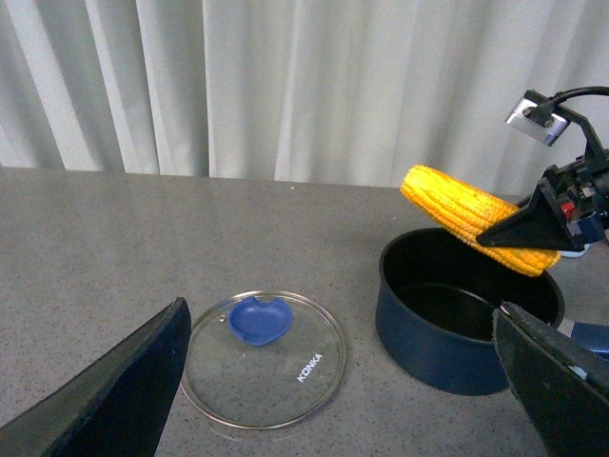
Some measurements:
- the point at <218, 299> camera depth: 17.9 inches
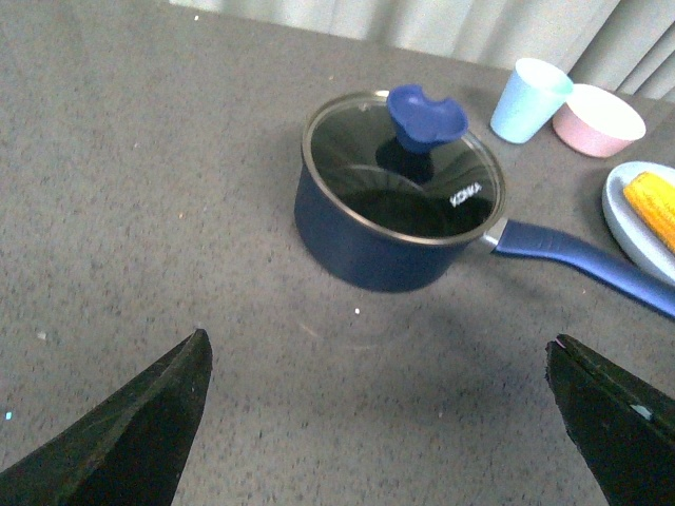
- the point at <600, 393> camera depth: 3.2 inches
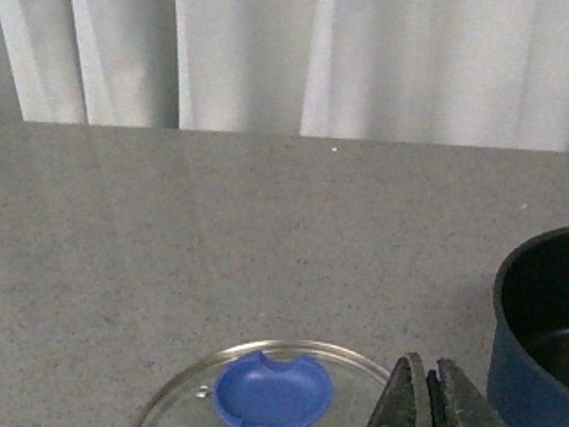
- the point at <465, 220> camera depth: 23.3 inches
